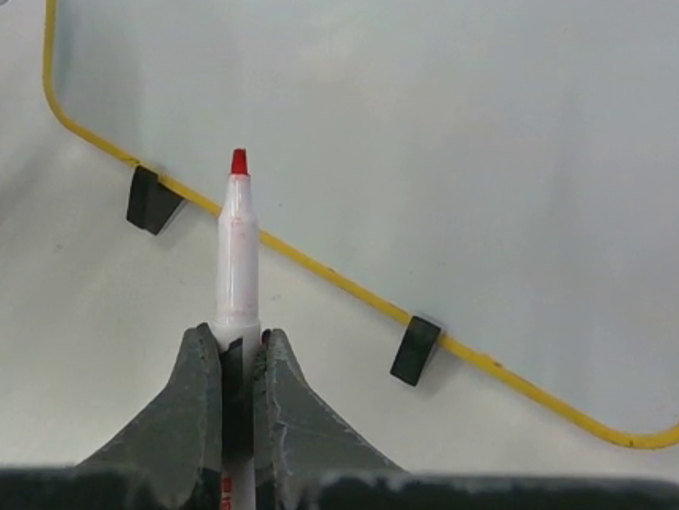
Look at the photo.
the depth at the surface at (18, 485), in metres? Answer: 0.032
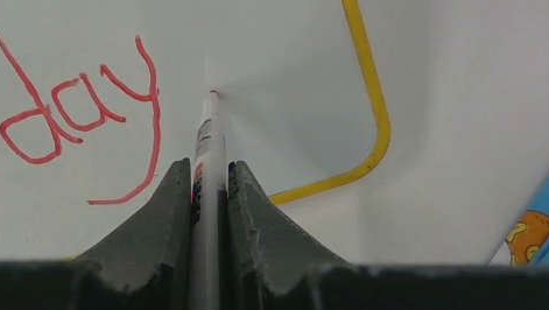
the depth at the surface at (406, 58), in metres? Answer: 0.289
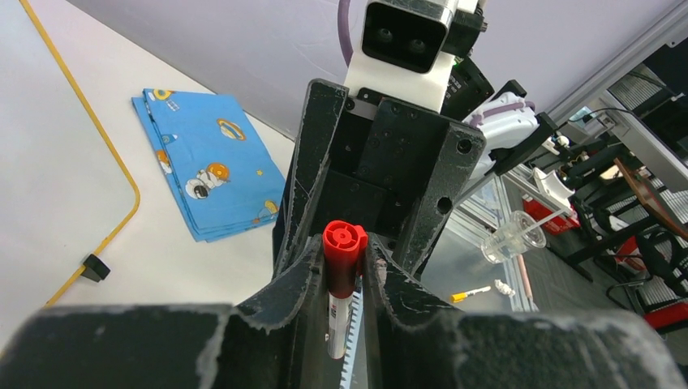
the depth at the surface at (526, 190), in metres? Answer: 1.278
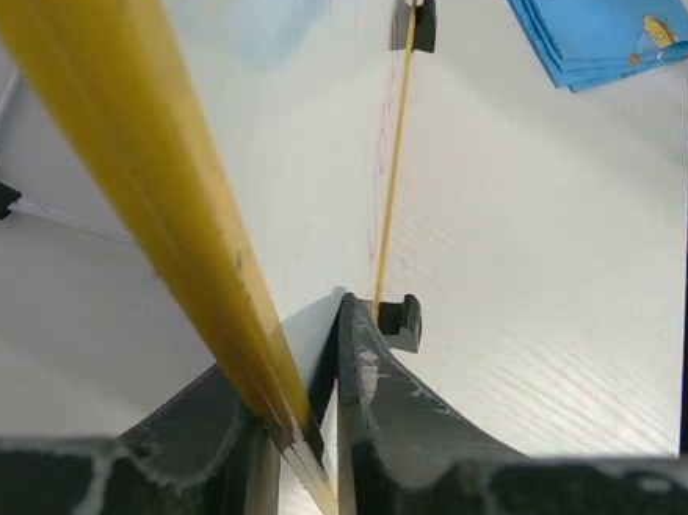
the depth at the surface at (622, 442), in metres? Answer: 0.335
